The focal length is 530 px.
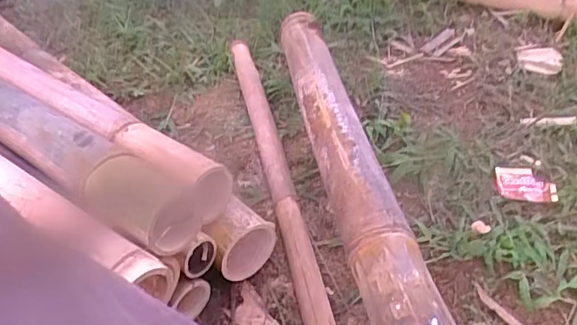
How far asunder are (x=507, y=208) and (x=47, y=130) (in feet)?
2.208

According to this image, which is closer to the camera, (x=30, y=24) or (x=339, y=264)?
(x=339, y=264)

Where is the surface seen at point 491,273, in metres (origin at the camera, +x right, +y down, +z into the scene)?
(0.278, 0.152, 0.720)

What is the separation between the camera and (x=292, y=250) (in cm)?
74.1

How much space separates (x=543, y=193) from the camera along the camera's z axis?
0.840 metres

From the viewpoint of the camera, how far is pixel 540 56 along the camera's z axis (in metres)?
1.165

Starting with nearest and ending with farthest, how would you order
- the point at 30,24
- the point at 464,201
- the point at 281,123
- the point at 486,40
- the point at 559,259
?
the point at 559,259, the point at 464,201, the point at 281,123, the point at 486,40, the point at 30,24

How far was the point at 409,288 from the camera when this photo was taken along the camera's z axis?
521 mm

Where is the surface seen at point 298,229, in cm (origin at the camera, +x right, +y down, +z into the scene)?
(1.5, 10.3, 80.4)

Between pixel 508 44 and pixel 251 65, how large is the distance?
0.598 metres

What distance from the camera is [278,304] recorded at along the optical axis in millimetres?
702

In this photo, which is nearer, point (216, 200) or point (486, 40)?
point (216, 200)

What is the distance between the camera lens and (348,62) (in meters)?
1.188

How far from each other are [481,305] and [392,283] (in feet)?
0.736

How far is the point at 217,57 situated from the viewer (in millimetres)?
1186

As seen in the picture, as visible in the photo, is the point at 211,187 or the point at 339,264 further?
the point at 339,264

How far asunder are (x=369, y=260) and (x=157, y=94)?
70.3 centimetres

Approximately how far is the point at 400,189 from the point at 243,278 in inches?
11.79

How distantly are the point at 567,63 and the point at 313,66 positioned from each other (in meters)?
0.601

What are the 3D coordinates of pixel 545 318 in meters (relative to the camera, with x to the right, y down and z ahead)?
(0.328, 0.199, 0.672)

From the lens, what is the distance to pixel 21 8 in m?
1.508

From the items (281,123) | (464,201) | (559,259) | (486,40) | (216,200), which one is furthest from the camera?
(486,40)

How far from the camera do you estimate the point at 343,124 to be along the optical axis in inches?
29.89
